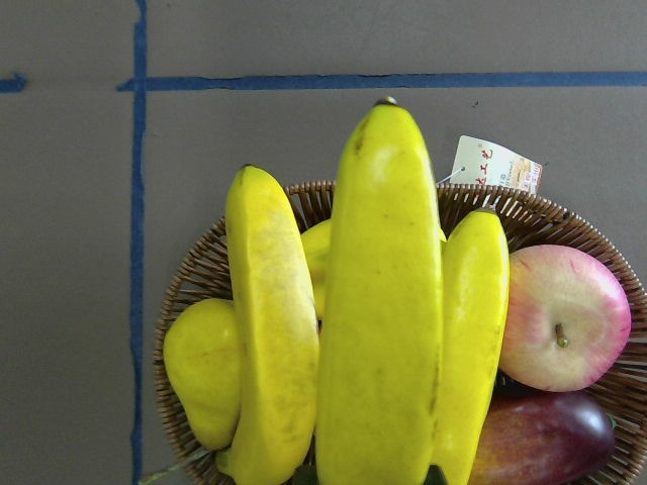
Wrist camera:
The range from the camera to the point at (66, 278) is 343 mm.
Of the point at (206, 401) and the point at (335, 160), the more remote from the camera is the point at (335, 160).
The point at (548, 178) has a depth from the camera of 329 mm.
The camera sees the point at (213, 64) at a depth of 341 mm.
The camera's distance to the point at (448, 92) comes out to 333 mm.
